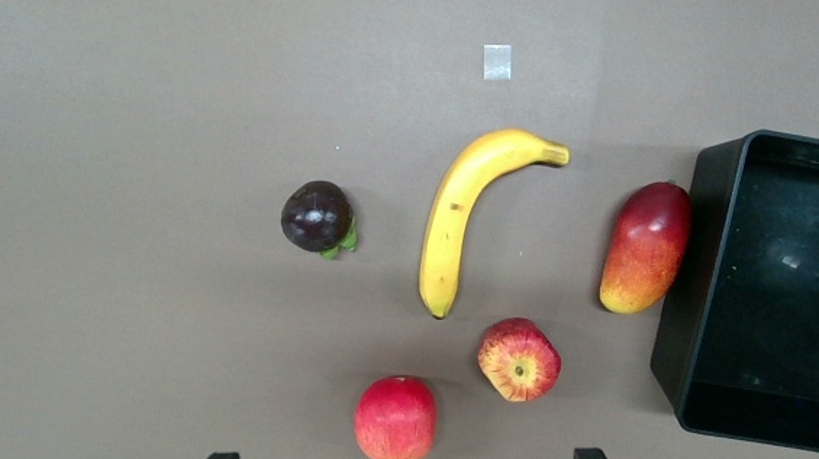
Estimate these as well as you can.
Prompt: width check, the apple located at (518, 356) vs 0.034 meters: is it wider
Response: yes

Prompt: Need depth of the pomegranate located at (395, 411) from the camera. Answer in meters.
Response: 0.484 meters

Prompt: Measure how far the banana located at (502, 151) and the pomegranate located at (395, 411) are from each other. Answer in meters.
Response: 0.241 meters

